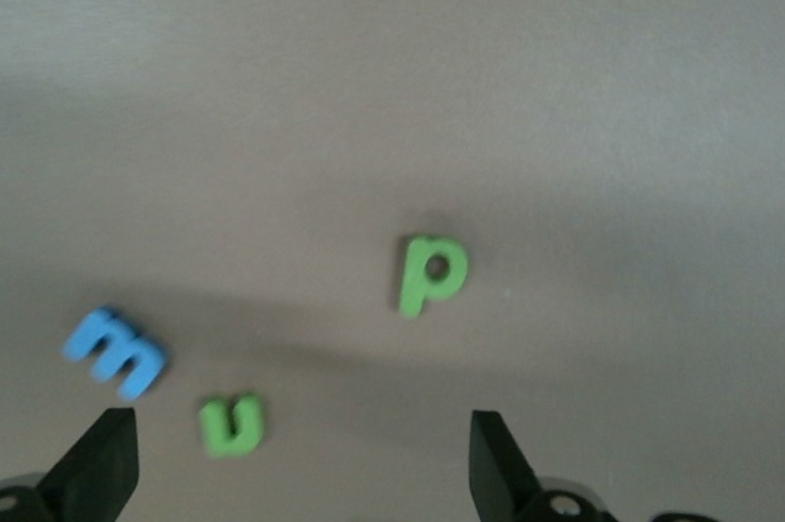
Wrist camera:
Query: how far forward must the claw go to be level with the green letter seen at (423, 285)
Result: approx. 6.3 cm
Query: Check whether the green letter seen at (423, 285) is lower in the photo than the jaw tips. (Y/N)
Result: N
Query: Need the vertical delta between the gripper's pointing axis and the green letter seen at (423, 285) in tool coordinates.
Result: 3.5 cm up
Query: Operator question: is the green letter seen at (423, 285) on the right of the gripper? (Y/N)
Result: Y
